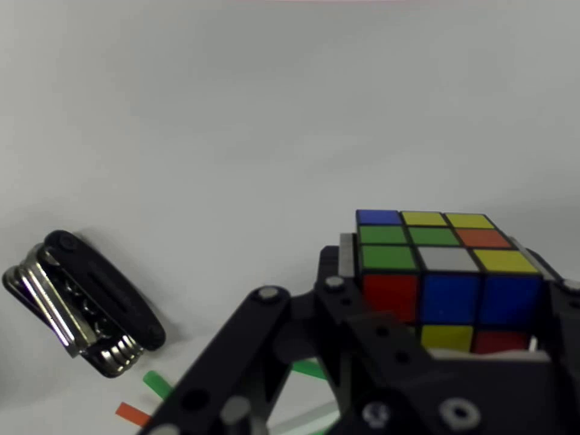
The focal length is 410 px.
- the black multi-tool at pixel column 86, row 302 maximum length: 0.087 m
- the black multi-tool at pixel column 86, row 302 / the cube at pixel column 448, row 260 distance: 0.208 m
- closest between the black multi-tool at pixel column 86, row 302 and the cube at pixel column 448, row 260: the cube
